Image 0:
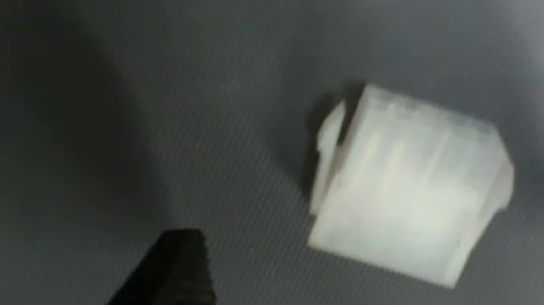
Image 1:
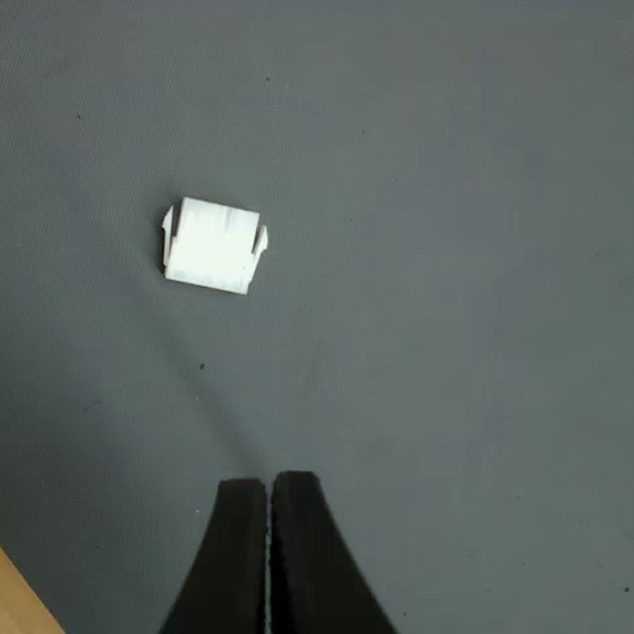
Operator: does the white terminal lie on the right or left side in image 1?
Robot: left
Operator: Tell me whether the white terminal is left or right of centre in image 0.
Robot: right
